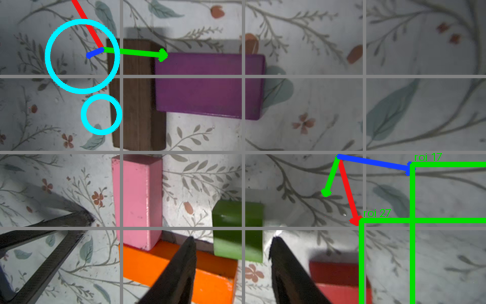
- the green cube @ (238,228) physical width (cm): 3.0
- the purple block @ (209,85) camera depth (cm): 8.7
